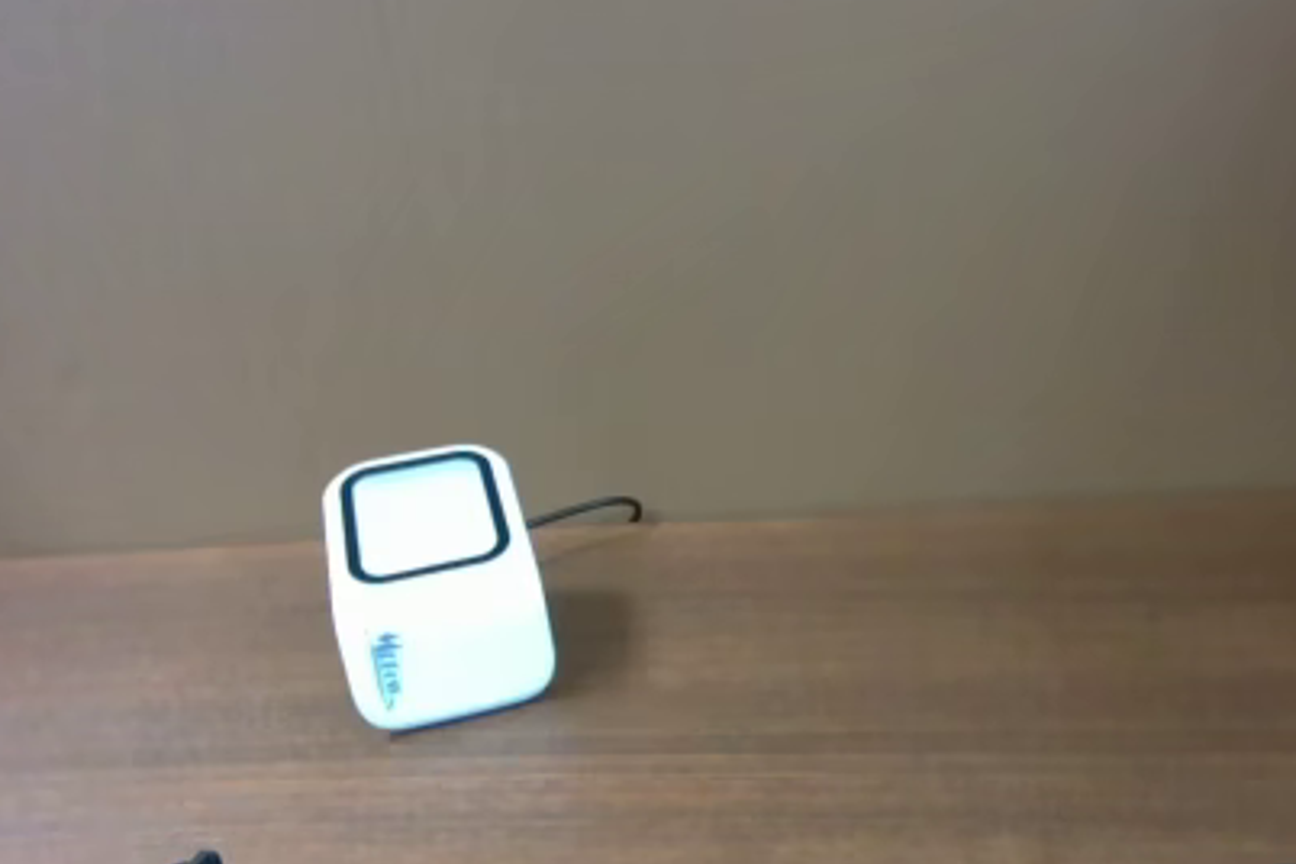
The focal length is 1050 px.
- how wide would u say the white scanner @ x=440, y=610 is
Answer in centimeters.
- 8.8 centimeters.
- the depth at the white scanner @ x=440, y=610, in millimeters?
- 448 millimeters.
